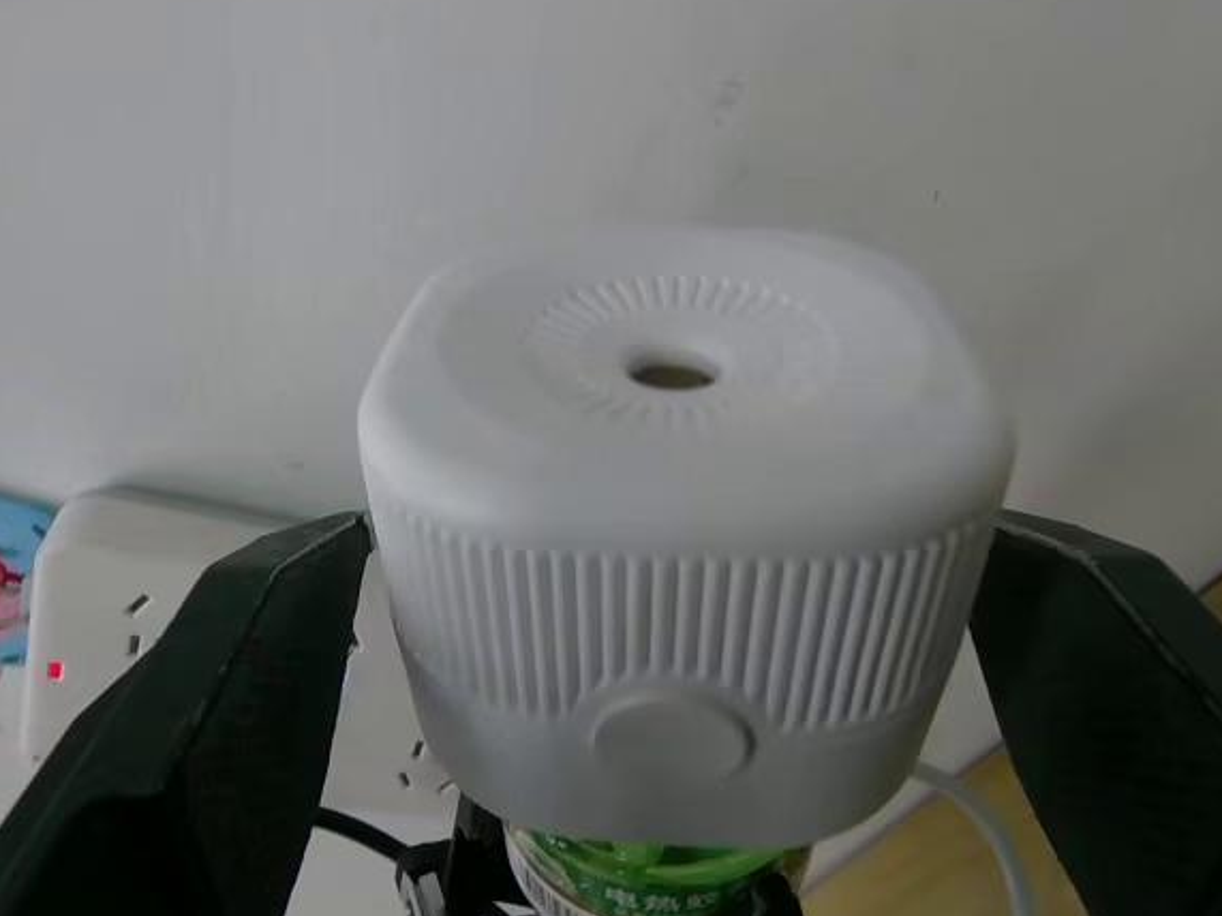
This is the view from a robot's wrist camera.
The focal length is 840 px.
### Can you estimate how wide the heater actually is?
53 millimetres

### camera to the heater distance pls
62 millimetres

